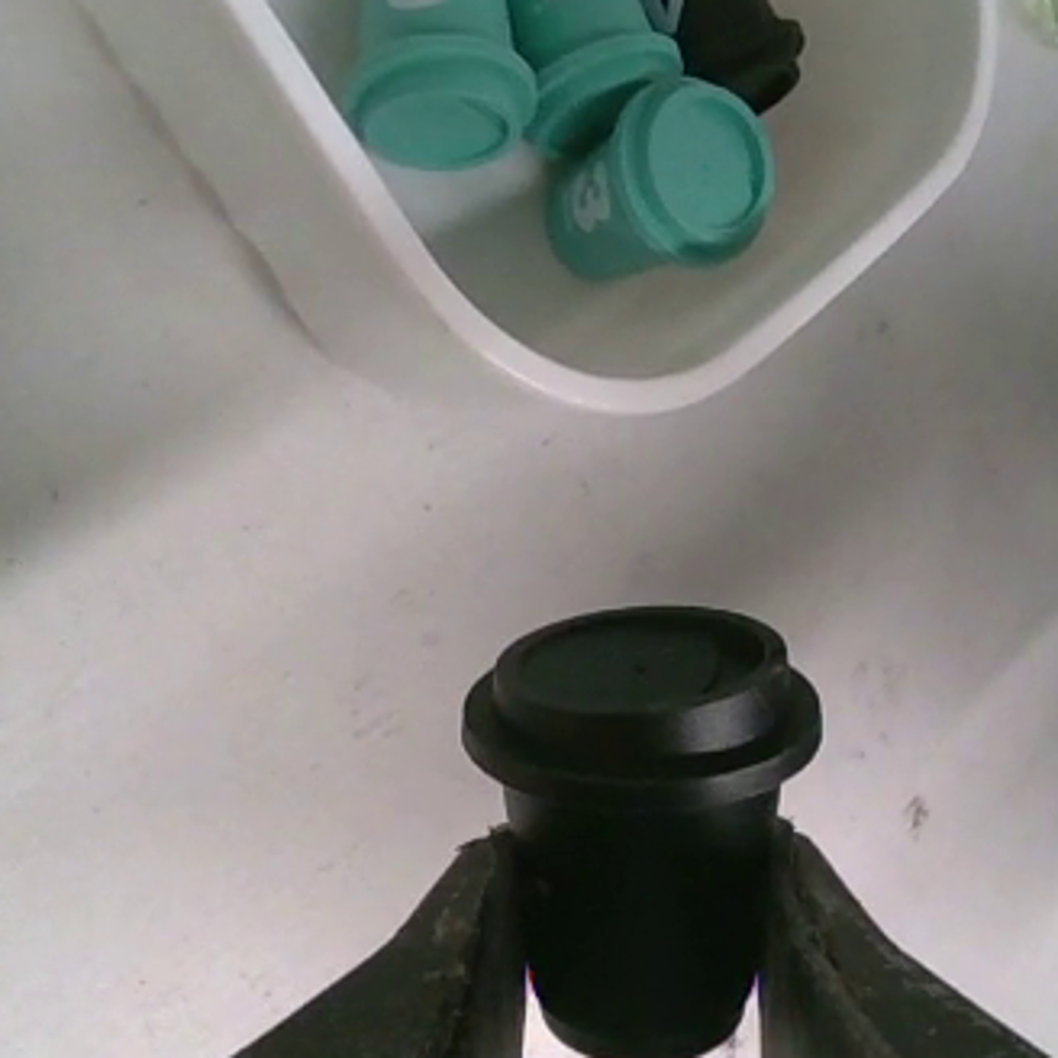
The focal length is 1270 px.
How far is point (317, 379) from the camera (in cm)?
24.9
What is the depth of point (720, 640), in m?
0.13
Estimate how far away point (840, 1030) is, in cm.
8.9
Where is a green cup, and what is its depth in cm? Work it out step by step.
Position in the image: (440, 98)
Opposite edges: (359, 41), (511, 41)
Size in pixels = 511 − 359 = 152 px
Actual size ≈ 2.8 cm
Distance = focal length × actual size / size in pixels = 1270 × 2.8 / 152 = 23.4 cm
